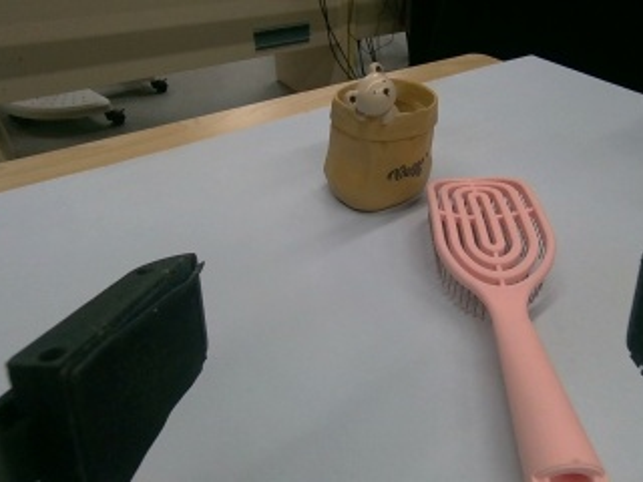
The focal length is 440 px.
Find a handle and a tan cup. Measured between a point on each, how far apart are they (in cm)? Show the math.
Handle: pixel (557, 454), depth: about 16.5 cm
Tan cup: pixel (376, 167), depth: about 31.0 cm
Offset across the image: about 14.9 cm
Depth offset = 31.0 - 16.5 = 14.5 cm
Straight-line distance = sqrt(offset across the image^2 + depth offset^2) = sqrt(14.9^2 + 14.5^2) = 20.8 cm
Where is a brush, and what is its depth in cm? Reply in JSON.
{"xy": [493, 233], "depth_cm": 27.2}
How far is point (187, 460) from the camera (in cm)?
19.1
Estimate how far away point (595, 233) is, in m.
0.33
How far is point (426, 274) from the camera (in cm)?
28.8
